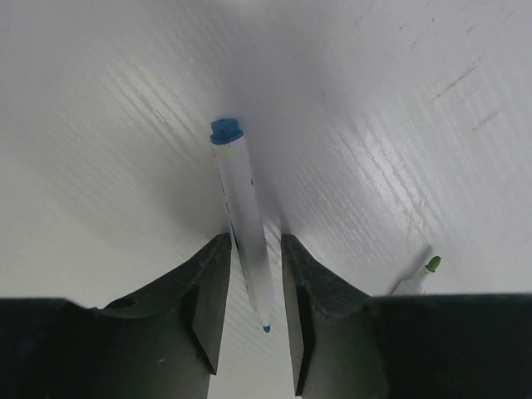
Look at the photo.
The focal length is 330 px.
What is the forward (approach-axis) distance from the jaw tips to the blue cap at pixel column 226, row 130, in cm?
Approx. 1.7 cm

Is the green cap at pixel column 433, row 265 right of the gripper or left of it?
Right

